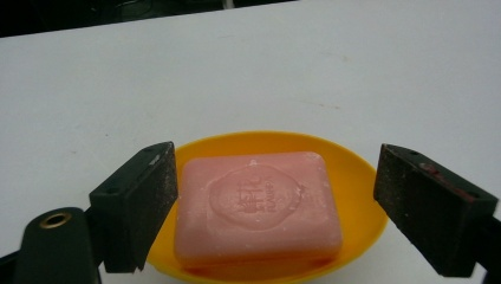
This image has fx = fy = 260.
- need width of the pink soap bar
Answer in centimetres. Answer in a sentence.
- The pink soap bar measures 5.0 centimetres across.
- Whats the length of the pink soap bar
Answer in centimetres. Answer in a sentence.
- Measured end to end, the pink soap bar is approximately 7.4 centimetres.
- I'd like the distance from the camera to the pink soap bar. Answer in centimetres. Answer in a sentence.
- The distance between the lens and the pink soap bar is 11.9 centimetres.
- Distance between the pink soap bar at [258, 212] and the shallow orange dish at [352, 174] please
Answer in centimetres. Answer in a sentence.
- In the real scene, the pink soap bar at [258, 212] and the shallow orange dish at [352, 174] are separated by 5.7 centimetres, point to point.
